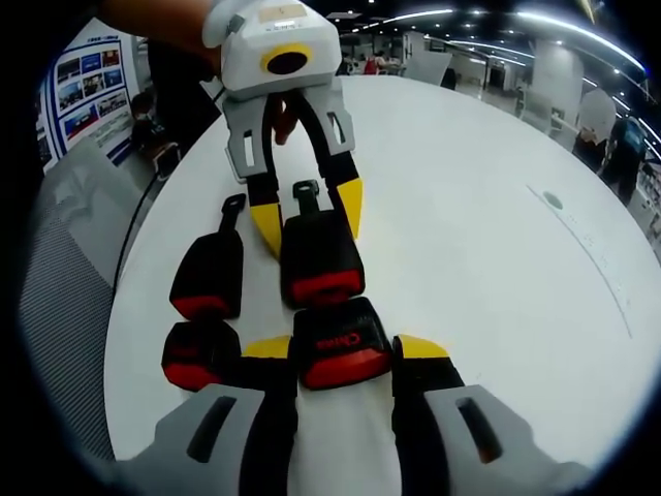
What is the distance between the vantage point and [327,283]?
0.410 feet

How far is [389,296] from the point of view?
0.144 m

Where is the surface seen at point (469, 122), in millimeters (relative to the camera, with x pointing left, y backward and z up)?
(-341, -426, 318)

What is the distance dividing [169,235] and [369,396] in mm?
270

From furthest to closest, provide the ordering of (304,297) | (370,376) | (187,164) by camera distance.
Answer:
1. (187,164)
2. (304,297)
3. (370,376)

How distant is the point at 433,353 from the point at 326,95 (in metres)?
0.177

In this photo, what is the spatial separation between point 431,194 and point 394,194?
42 mm

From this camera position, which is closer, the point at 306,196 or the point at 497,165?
the point at 306,196

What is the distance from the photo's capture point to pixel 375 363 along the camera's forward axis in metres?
0.096

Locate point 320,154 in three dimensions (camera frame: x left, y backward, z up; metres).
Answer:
(0.013, -0.160, 0.071)

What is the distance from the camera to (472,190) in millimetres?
220

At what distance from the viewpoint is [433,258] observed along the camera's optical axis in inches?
6.37

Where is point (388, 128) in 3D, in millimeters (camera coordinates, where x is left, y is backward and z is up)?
(-97, -367, 222)

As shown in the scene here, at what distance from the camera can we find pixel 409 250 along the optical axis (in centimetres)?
17.0

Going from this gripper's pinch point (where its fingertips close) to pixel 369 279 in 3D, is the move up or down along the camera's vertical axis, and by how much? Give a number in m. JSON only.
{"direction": "up", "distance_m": 0.037}

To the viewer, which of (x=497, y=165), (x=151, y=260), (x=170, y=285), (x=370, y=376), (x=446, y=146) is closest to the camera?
(x=370, y=376)

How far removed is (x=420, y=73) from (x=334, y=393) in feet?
5.995

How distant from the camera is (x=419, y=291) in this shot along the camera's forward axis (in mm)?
144

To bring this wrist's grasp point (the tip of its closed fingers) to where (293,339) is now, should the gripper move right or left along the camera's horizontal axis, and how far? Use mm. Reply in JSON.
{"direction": "left", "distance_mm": 27}

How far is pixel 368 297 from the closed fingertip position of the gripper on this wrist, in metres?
0.037

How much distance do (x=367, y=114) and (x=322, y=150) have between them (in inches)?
15.09

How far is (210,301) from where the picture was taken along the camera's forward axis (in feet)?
0.391

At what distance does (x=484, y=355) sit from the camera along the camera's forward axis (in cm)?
10.5

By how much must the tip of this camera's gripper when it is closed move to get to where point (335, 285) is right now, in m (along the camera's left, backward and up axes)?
(0.006, 0.000, 0.038)

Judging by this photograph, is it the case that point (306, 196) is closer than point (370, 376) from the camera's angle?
No

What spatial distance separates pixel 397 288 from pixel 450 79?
5672 mm

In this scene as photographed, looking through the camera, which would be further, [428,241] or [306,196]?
[306,196]
